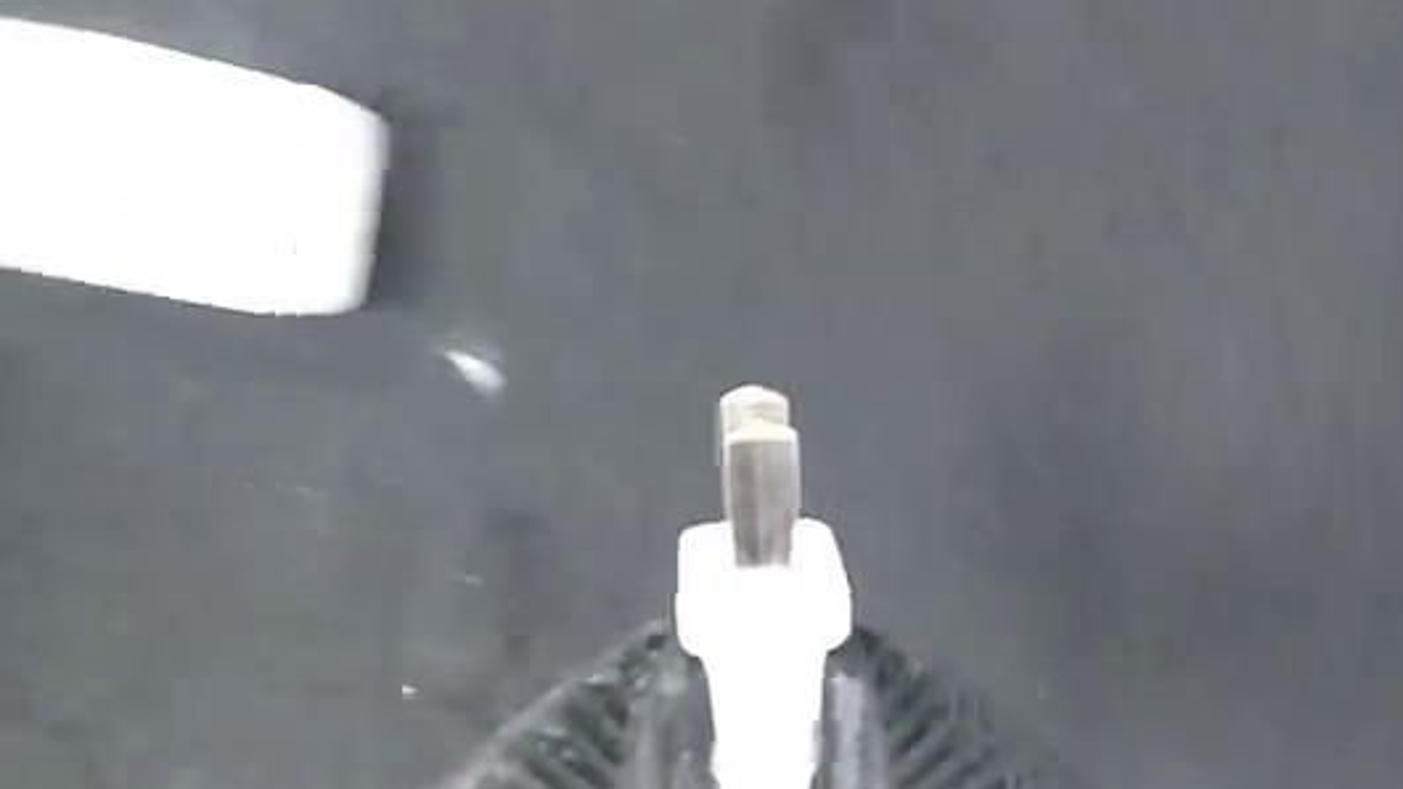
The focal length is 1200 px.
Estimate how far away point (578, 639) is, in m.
0.191
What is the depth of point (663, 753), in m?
0.109
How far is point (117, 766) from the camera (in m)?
0.187
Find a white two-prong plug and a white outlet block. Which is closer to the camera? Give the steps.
White two-prong plug: pixel (758, 644), depth ≈ 11.8 cm
White outlet block: pixel (173, 202), depth ≈ 15.3 cm
Depths: 11.8 < 15.3
Closer: white two-prong plug
